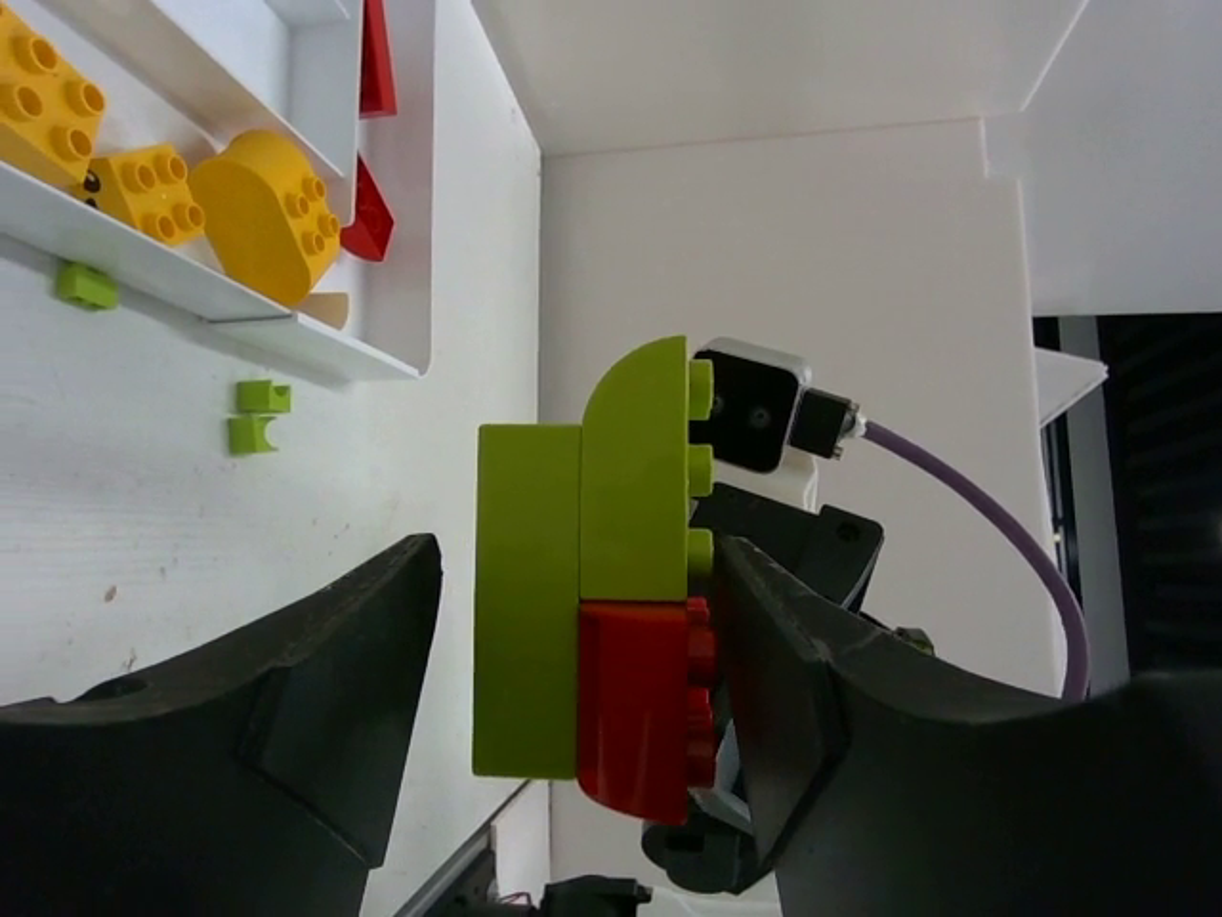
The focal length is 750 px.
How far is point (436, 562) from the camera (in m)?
0.147
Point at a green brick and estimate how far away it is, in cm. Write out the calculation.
Pixel: (527, 463)
Edge pixels: (524, 776), (528, 426)
Span in the image = √((528 - 524)² + (776 - 426)²) = 350 px
Physical span ≈ 6.1 cm
Distance = focal length · physical span / span in the image = 750 · 6.1 / 350 = 13.1 cm
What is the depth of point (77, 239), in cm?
22.1
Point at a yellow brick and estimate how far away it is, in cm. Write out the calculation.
Pixel: (273, 228)
Edge pixels: (212, 247), (325, 191)
Span in the image = √((325 - 212)² + (247 - 191)²) = 126 px
Physical span ≈ 5.1 cm
Distance = focal length · physical span / span in the image = 750 · 5.1 / 126 = 30.4 cm
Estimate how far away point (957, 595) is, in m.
0.779
